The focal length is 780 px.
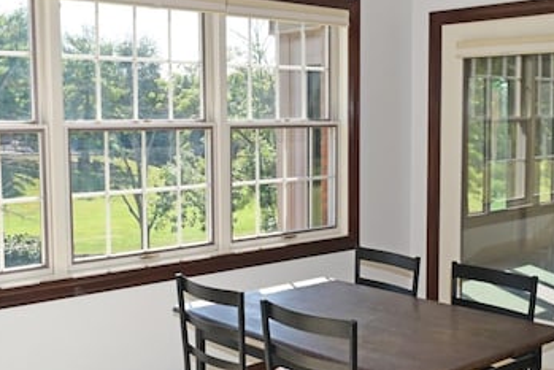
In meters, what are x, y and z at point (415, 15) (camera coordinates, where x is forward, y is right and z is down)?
(5.33, 0.94, -1.16)

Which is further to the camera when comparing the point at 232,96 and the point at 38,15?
the point at 232,96

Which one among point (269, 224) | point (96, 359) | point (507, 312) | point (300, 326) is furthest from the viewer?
point (269, 224)

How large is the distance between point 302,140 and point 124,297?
1.54m

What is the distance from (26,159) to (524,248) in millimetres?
3080

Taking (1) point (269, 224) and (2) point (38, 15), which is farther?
(1) point (269, 224)

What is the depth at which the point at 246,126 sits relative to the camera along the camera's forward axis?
4.44 metres

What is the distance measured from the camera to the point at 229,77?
14.3 feet

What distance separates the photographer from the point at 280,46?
465 cm

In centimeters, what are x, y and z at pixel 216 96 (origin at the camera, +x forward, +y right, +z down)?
(426, -33, -49)

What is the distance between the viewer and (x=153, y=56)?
4.03 metres

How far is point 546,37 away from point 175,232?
248cm

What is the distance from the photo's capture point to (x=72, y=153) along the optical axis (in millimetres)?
3757

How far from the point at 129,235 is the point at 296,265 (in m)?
1.16

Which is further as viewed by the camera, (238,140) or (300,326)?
(238,140)

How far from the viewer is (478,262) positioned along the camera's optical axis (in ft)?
17.0

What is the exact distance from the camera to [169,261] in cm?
411

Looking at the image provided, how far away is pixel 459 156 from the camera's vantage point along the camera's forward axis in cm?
519

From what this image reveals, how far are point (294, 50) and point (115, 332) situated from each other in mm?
2005

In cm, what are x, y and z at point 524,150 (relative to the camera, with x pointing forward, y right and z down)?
(491, 156, -22)

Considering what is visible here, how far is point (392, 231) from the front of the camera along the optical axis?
5.33m

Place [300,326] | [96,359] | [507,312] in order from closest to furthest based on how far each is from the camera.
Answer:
1. [300,326]
2. [507,312]
3. [96,359]

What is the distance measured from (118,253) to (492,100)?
260 cm
